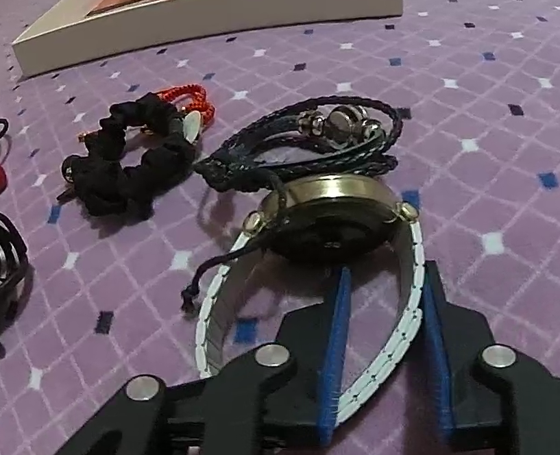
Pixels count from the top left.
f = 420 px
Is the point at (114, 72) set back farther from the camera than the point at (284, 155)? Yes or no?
Yes
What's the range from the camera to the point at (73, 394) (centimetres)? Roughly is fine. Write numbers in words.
Twelve centimetres
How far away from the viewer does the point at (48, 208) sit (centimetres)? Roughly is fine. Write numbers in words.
Eighteen centimetres
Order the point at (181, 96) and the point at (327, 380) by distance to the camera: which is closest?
The point at (327, 380)
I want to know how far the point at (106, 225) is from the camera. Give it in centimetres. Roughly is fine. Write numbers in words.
Seventeen centimetres
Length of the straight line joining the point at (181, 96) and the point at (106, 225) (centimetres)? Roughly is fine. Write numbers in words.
Nine centimetres
